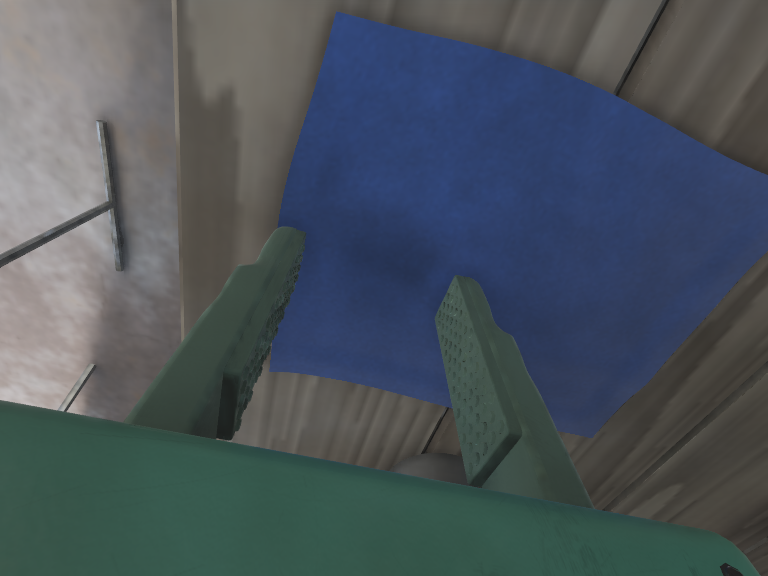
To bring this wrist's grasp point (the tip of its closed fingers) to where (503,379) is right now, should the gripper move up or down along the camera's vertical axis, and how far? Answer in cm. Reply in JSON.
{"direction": "down", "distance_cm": 3.2}

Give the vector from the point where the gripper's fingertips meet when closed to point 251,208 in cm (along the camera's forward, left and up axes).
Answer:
(0.4, 5.2, 2.5)

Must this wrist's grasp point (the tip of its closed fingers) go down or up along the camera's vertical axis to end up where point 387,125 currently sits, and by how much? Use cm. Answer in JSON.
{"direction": "up", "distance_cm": 5.0}

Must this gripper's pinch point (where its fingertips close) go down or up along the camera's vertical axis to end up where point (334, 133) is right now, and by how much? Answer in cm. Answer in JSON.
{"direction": "up", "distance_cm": 4.7}

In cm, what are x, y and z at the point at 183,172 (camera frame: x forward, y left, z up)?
(14.2, 7.9, 4.5)

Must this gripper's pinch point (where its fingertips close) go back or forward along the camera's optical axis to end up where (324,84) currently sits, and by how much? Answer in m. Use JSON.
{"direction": "back", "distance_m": 0.025}

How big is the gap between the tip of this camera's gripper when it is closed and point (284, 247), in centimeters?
4.3

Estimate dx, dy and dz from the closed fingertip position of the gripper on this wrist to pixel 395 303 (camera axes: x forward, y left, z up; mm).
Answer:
(25, -9, -16)

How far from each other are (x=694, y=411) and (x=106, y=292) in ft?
4.812

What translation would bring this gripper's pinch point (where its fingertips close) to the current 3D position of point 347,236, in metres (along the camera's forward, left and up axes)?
(0.007, 0.012, 0.013)

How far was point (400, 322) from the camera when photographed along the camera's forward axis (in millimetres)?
176

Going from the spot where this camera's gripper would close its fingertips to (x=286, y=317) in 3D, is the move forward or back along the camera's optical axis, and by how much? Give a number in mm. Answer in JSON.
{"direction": "forward", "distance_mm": 27}

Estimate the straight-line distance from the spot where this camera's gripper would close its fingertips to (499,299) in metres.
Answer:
0.064

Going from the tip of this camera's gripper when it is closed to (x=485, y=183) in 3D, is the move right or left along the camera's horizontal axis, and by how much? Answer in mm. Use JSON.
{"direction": "right", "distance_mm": 43}

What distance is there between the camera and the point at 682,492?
0.263 meters

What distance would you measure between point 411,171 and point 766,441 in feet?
0.952

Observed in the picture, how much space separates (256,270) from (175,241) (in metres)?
1.168

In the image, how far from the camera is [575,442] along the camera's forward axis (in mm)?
232

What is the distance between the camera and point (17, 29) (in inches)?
32.22

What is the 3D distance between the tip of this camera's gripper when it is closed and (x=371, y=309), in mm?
32
